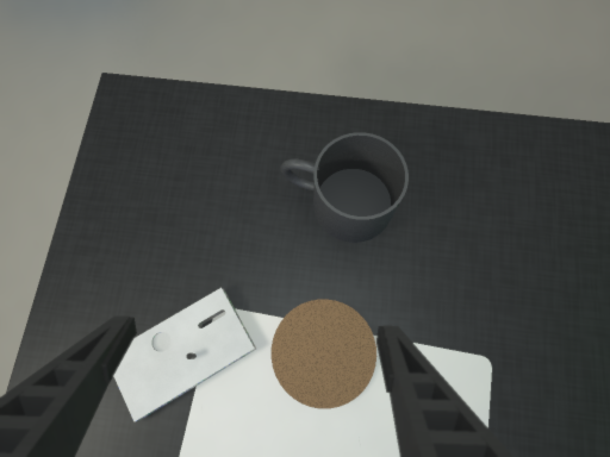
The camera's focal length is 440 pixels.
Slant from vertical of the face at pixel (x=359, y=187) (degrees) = 90
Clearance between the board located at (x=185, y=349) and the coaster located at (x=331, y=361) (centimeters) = 1.5
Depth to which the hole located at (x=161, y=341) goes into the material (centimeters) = 0.3
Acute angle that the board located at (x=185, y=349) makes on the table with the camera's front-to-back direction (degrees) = 62
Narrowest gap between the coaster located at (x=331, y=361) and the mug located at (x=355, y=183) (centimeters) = 6.5
